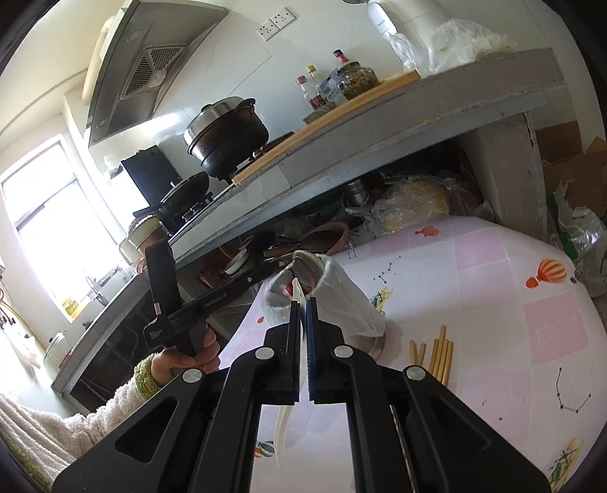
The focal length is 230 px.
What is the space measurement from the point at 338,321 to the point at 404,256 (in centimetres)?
26.9

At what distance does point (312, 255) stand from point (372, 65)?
80.7 centimetres

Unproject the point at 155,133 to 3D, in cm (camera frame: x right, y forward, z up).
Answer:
(-96.9, 119.3, 78.4)

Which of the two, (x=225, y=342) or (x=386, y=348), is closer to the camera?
(x=386, y=348)

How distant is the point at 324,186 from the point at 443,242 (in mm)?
276

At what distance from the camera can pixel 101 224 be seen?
4.694 feet

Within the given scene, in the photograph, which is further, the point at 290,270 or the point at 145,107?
the point at 145,107

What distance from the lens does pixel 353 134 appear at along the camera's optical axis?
0.343 meters

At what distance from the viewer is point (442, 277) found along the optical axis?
0.349 meters

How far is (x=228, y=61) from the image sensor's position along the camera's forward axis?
783 mm

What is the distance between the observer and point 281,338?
97mm

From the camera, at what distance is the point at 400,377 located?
0.069 metres

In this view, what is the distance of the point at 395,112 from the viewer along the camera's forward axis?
0.293m

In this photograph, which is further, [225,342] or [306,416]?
[225,342]

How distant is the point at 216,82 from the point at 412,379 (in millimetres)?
1273

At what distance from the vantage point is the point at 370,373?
0.068 meters

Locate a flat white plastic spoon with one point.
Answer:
(280, 434)

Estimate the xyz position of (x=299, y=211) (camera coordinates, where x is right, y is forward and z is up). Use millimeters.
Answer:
(-5, 983, 166)
